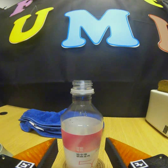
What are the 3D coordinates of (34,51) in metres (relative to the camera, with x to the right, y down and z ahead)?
(-0.276, -0.220, 0.505)

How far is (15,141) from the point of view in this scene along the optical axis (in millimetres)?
212

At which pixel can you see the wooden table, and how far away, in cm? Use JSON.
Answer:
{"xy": [156, 145], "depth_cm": 18.9}

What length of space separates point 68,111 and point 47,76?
0.420 m

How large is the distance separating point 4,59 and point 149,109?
3.077 ft

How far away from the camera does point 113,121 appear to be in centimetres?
39.9

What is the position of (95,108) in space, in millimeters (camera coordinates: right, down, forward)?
(14, 35, 124)

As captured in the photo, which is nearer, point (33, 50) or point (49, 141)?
point (49, 141)

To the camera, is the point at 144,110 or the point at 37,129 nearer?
the point at 37,129

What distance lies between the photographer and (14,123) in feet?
1.104

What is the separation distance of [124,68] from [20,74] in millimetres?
560

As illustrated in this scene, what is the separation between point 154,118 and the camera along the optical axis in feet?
1.027

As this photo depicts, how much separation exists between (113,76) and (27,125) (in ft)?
1.341

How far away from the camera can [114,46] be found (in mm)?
427

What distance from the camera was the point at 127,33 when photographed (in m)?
0.412

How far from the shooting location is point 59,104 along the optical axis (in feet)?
1.629

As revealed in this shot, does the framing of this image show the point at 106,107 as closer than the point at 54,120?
No

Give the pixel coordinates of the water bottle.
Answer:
(81,138)

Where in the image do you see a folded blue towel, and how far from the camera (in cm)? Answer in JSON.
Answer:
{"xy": [39, 122], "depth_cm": 29.1}

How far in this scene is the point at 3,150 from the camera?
0.107m
